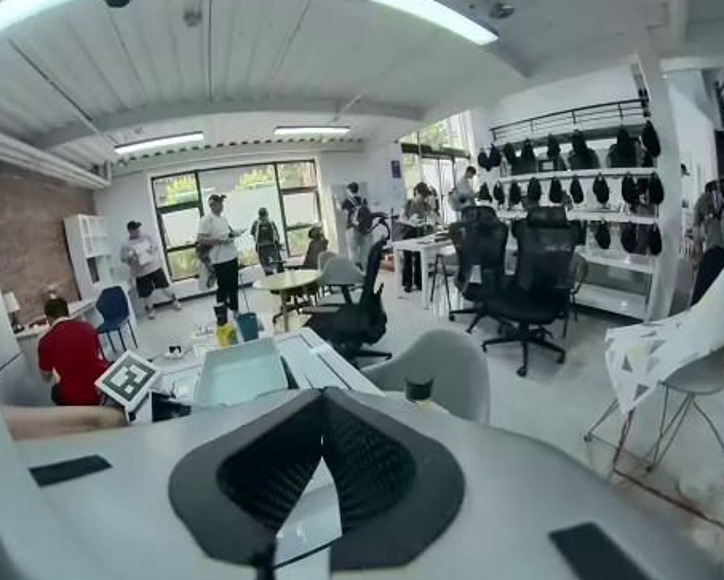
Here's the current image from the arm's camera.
am i right that the spot at pixel (507, 112) is further from camera than the spot at pixel (205, 206)
Answer: Yes.
am i right that the spot at pixel (286, 168) is further from camera than the spot at pixel (224, 272)
Answer: Yes.
How much distance lies between the spot at pixel (385, 269) and the spot at pixel (286, 168), point to point (feet)?
Answer: Around 9.6 ft.
What's the depth to the spot at pixel (282, 210) (feet)?
Answer: Around 15.0 ft.
